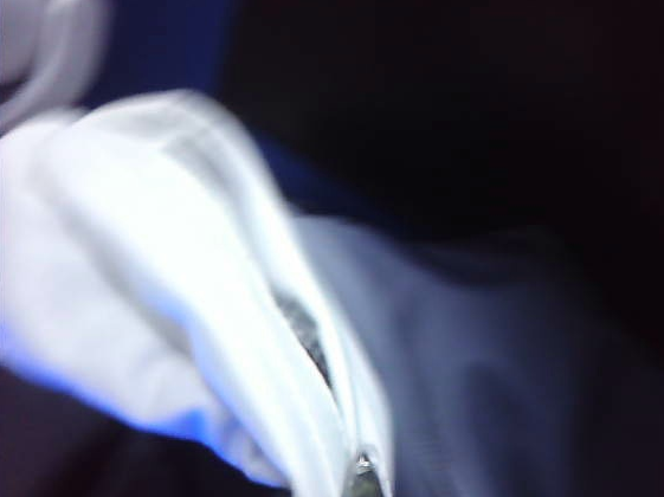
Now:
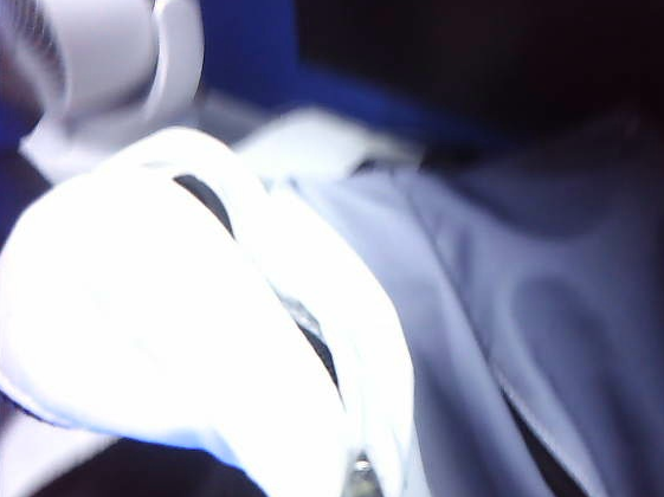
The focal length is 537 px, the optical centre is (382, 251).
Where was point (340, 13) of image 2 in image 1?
[259, 93]
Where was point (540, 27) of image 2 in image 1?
[452, 156]
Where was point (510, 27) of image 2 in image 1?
[426, 149]
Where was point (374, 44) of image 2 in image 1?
[289, 130]
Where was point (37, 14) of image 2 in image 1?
out of view
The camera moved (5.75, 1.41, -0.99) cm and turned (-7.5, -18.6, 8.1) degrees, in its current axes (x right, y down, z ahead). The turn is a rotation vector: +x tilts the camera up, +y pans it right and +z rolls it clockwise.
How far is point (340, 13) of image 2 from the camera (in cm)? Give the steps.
Same point in image 1: (259, 93)
Lens distortion: small
Without the rotation = (259, 93) rotated by (7.5, 18.6, -8.1) degrees = (407, 26)
Parallax in x = 407 − 340 = 67 px
Pixels from centre = 407 − 382 = 25 px
Depth = (focal length × move right − pixels from centre × move ahead) / parallax = (537 × 5.75 − 25 × (-0.99)) / 67 = (3087.75 − (-24.75)) / 67 = 3112.5 / 67 = 46.5 cm
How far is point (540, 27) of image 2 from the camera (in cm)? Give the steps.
Same point in image 1: (452, 156)
Lens distortion: small
Without the rotation = (452, 156) rotated by (7.5, 18.6, -8.1) degrees = (628, 43)
Parallax in x = 628 − 540 = 88 px
Pixels from centre = 628 − 382 = 246 px
Depth = (focal length × move right − pixels from centre × move ahead) / parallax = (537 × 5.75 − 246 × (-0.99)) / 88 = (3087.75 − (-243.54)) / 88 = 3331.29 / 88 = 37.9 cm
